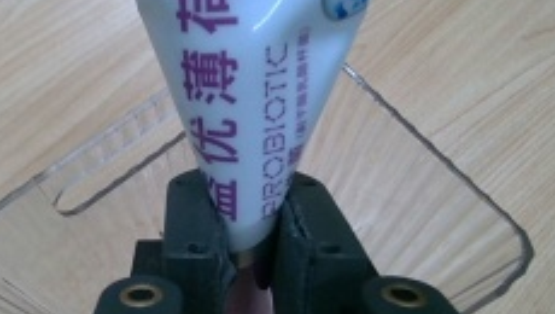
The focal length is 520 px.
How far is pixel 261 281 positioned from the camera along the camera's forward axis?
0.097 metres

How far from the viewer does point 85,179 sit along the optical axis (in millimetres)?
132

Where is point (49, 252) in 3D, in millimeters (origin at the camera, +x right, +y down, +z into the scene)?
(-64, 27, 139)

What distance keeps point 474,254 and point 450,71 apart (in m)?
0.177

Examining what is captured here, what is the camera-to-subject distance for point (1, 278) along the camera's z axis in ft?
0.422

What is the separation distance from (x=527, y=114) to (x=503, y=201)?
0.056 metres

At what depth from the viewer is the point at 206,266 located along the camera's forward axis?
0.076m

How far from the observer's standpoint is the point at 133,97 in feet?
0.902

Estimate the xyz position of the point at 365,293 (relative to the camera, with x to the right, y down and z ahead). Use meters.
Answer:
(0.012, 0.019, 0.075)

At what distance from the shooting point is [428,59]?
0.307 m

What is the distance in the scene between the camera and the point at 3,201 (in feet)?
0.372

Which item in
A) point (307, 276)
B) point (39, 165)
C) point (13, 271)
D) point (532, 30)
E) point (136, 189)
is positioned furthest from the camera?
point (532, 30)

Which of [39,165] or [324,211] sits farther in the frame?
[39,165]

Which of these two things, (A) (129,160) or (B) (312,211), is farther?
(A) (129,160)

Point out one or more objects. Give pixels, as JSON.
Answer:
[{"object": "clear plastic container", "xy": [452, 211]}]

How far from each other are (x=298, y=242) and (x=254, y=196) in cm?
1.0

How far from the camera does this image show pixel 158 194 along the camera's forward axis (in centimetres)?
16.7

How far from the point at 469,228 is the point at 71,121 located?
0.200 metres
